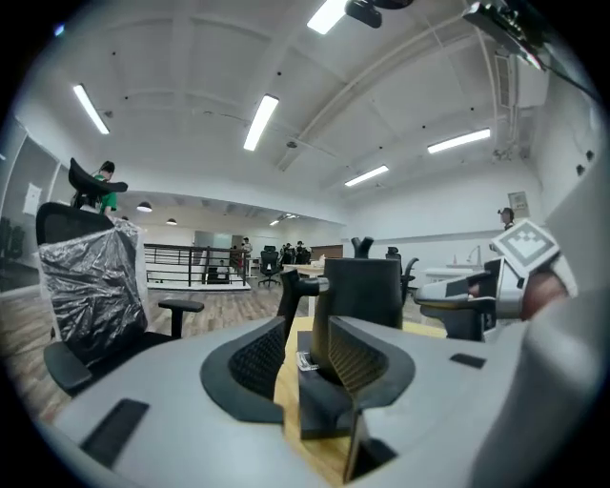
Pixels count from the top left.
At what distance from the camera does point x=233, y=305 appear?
about 7.4 ft
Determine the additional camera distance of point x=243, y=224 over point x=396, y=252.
about 5.7 ft
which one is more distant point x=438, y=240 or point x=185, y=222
point x=185, y=222
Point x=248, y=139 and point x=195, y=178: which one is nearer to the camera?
point x=248, y=139
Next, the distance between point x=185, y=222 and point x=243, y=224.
about 7.5 ft
